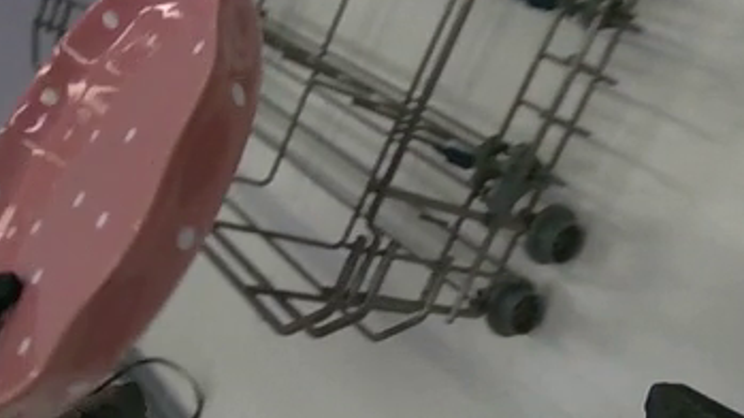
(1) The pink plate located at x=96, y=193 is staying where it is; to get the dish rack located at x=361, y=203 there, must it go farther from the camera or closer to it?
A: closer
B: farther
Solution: A
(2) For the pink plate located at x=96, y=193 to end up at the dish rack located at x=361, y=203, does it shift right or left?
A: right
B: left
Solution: A
